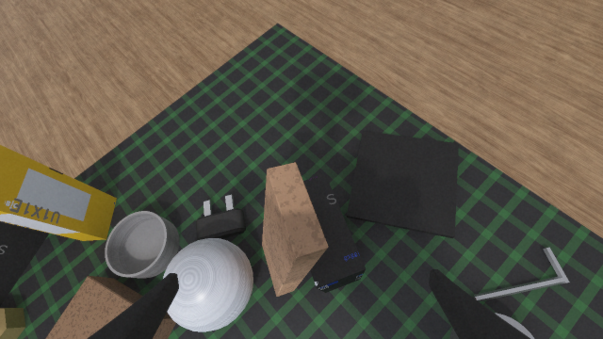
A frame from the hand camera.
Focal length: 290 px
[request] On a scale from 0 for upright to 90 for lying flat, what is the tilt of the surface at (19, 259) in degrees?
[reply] 11 degrees.
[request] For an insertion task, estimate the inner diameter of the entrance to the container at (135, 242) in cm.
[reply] 5.3 centimetres.
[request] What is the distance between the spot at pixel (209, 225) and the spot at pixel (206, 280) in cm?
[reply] 7.6 centimetres.
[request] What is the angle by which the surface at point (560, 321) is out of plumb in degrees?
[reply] 90 degrees.
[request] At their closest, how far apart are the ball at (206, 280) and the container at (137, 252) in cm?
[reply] 2.4 centimetres.
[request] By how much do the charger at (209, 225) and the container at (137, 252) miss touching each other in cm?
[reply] 2.1 centimetres.
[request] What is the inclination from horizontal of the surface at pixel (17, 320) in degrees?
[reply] 90 degrees.
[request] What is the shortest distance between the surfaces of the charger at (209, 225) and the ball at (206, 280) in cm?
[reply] 1.2 centimetres.
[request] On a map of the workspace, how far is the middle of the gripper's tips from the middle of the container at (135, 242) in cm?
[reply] 16.8 centimetres.
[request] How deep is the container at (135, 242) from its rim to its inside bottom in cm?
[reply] 2.0 centimetres.
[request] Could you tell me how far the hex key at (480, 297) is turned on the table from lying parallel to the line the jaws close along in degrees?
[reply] 11 degrees.
